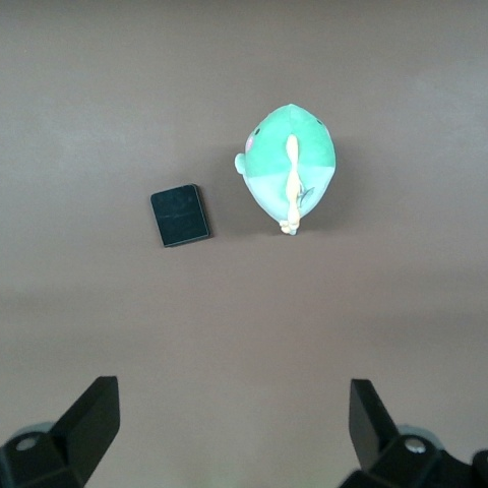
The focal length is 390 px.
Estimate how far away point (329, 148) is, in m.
0.430
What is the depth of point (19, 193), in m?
0.609
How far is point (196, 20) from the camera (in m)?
0.565
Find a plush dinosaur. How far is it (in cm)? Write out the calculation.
Position in the image: (287, 165)
Endpoints: (258, 203), (320, 121)
Size in pixels = √((320 − 258)² + (203 − 121)²) = 103 px
Actual size ≈ 11.4 cm
Depth = focal length × actual size / size in pixels = 390 × 11.4 / 103 = 43.2 cm
